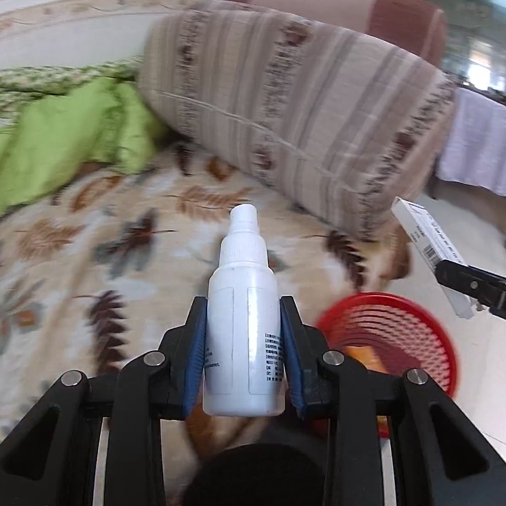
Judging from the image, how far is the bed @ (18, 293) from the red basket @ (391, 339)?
0.591 metres

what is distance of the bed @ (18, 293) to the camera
0.330 metres

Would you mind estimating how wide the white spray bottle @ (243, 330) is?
0.028 metres

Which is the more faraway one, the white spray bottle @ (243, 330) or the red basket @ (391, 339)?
The red basket

